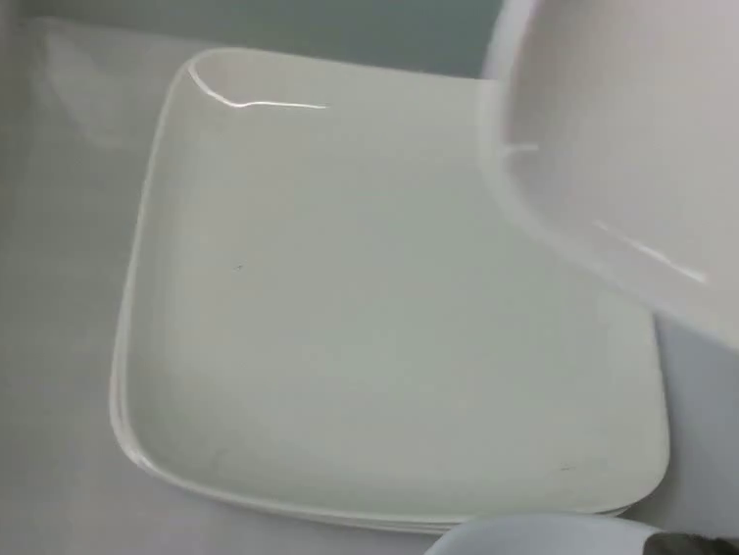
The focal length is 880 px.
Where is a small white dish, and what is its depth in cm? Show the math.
Position in the image: (383, 376)
Edge pixels: (130, 265), (654, 334)
Size in the image = sqrt((654 - 130)**2 + (334 - 265)**2) = 529 px
Actual size ~ 24.1 cm
Depth = focal length * actual size / size in the image = 880 * 24.1 / 529 = 40.1 cm
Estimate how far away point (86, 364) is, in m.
0.40
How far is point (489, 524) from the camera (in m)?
0.30
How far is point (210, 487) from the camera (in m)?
0.34
